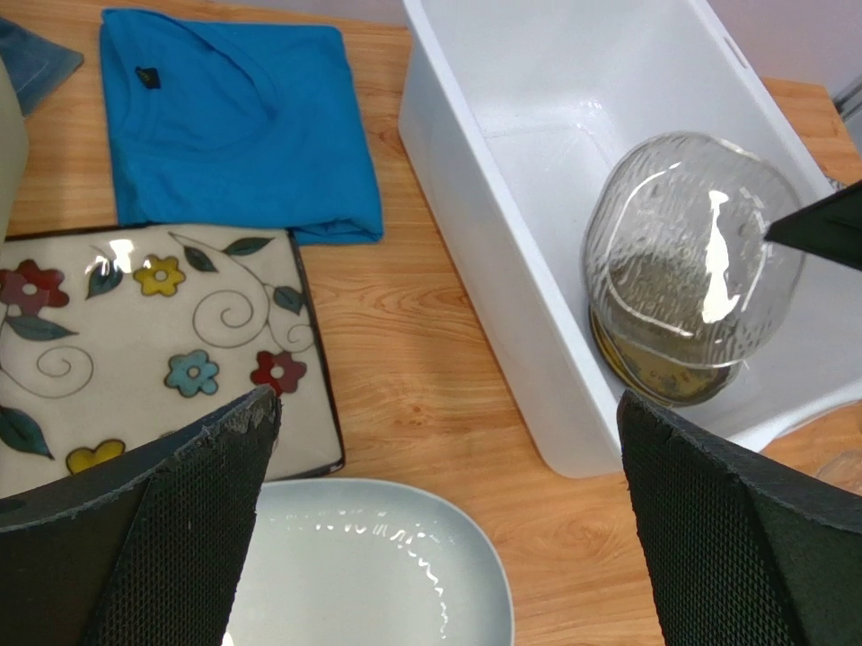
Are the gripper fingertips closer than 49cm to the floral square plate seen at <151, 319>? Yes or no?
yes
